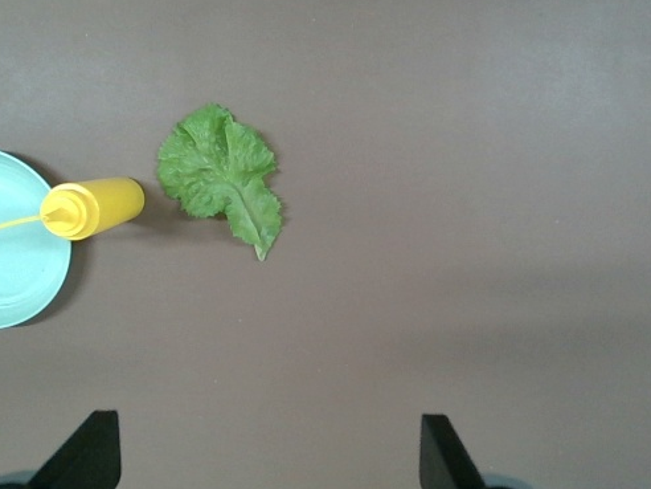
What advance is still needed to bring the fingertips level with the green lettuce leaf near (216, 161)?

0.39 m

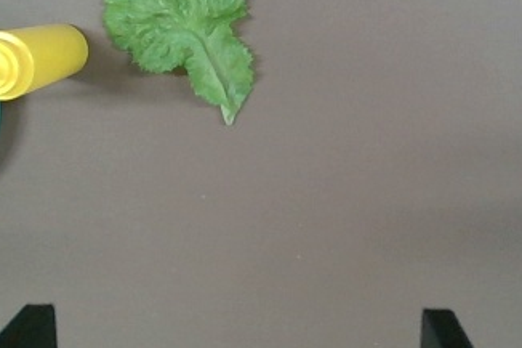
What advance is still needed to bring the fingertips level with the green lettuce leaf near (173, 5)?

0.40 m

